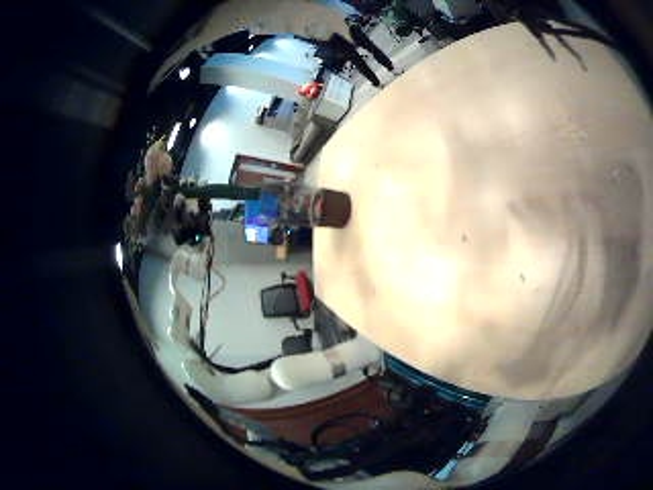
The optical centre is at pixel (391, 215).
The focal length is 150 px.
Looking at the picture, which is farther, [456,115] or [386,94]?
[386,94]

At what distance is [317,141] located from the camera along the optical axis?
3.104 meters

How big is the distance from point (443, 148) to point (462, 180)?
0.072 m

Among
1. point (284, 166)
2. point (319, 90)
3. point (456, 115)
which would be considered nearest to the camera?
point (456, 115)

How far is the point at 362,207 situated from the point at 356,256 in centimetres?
13.7

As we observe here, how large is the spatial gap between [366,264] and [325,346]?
146.4 cm

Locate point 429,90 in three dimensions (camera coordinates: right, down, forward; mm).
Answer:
(84, -281, 278)

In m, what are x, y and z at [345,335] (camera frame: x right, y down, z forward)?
(-0.553, 1.433, 1.488)

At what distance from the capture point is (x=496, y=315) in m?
0.162

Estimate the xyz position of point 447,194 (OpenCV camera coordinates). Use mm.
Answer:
(91, -34, 240)

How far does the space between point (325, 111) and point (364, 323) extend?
305.6cm

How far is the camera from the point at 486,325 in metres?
0.168

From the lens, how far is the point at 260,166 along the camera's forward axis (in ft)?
9.832

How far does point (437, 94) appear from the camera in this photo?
262mm

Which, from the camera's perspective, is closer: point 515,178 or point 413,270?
point 515,178

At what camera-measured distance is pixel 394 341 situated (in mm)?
284

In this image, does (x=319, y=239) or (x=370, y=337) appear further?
(x=319, y=239)

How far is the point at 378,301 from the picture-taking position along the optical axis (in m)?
0.332

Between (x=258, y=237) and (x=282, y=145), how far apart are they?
10.293 ft

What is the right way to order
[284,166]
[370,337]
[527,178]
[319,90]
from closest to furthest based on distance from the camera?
[527,178] < [370,337] < [319,90] < [284,166]

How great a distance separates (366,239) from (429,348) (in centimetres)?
28.0

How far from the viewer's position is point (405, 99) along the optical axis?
0.332 m

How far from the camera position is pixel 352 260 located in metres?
0.426
